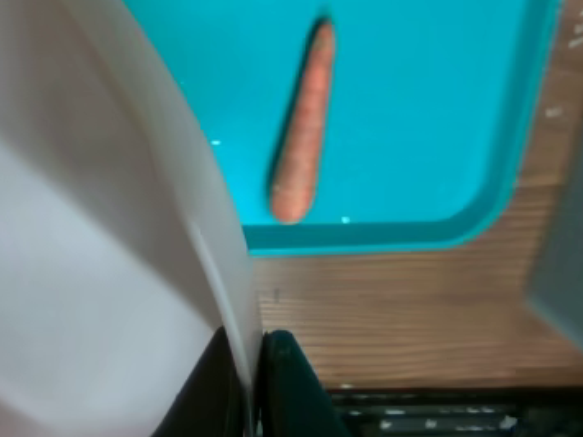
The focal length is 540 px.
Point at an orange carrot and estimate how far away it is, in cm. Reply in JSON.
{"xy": [294, 179], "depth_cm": 33.5}
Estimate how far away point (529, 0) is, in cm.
34.4
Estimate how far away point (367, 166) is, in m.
0.366
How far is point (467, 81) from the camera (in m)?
0.357
